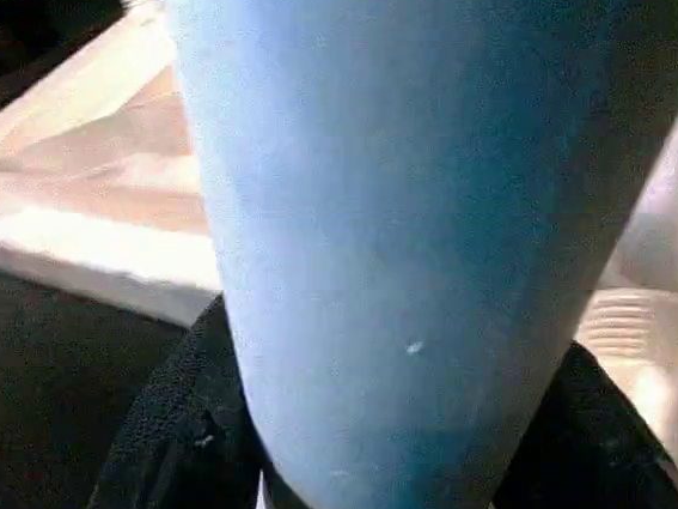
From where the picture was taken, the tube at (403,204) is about 42 millimetres away.
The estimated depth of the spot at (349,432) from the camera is 61 millimetres.
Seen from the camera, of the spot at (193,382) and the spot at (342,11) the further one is the spot at (193,382).
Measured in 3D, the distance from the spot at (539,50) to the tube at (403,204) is 16 millimetres.
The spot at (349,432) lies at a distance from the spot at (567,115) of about 45 millimetres.
